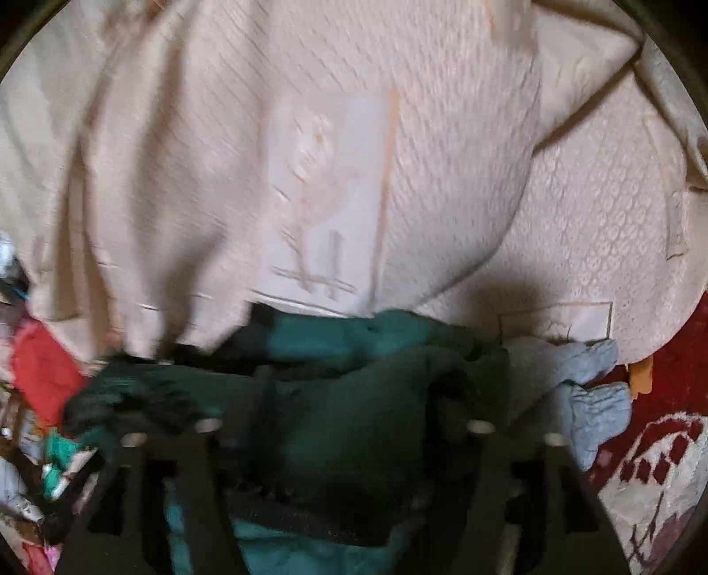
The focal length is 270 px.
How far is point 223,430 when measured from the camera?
0.07 m

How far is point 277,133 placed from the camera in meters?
0.17

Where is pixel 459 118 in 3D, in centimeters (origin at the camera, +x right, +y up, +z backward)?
(6.3, 9.9, -11.2)

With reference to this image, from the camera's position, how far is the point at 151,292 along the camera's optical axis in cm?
21.0

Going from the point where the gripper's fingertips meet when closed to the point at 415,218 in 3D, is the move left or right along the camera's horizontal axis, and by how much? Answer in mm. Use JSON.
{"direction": "right", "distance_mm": 42}

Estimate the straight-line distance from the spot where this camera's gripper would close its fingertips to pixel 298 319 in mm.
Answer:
85

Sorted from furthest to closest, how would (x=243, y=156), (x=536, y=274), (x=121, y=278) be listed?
(x=121, y=278), (x=243, y=156), (x=536, y=274)

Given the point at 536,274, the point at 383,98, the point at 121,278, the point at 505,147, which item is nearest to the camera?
the point at 505,147

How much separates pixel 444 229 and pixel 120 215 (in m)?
0.26

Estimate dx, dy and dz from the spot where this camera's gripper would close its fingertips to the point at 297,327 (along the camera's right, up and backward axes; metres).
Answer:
(-0.035, 0.018, -0.071)

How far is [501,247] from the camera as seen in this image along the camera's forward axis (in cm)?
14.9

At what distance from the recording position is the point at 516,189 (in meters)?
0.12

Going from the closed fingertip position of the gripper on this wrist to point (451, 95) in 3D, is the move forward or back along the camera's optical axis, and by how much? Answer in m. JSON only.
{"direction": "back", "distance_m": 0.021}

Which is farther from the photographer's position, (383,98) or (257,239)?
(257,239)

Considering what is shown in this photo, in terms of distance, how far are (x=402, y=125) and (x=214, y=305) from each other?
228 millimetres

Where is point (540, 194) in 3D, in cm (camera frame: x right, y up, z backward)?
(11.8, 6.4, -12.2)

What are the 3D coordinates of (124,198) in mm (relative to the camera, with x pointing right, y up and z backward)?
(-189, 89, -166)

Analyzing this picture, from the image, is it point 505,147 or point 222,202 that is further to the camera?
point 222,202

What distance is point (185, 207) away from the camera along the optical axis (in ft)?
0.65

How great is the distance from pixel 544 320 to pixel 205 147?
30.3cm

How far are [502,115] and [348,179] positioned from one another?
0.10m

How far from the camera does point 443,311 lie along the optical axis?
17.7 cm

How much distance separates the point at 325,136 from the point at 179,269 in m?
0.17

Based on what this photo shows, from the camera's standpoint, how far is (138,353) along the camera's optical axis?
27.0 centimetres

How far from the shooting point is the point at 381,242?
16.7 centimetres

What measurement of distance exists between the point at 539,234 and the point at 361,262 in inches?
5.01

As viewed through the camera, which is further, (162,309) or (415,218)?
(162,309)
